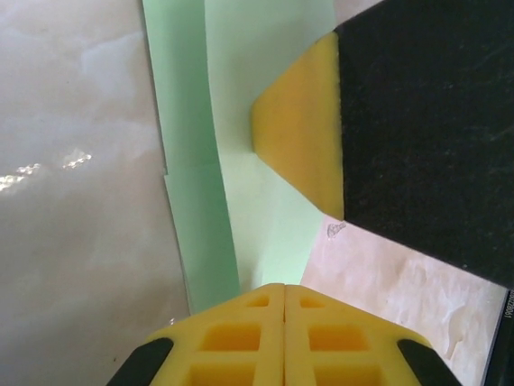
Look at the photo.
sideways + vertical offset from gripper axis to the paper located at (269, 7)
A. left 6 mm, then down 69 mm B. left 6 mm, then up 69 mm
B
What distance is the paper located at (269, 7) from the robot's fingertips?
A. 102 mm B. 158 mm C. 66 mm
A
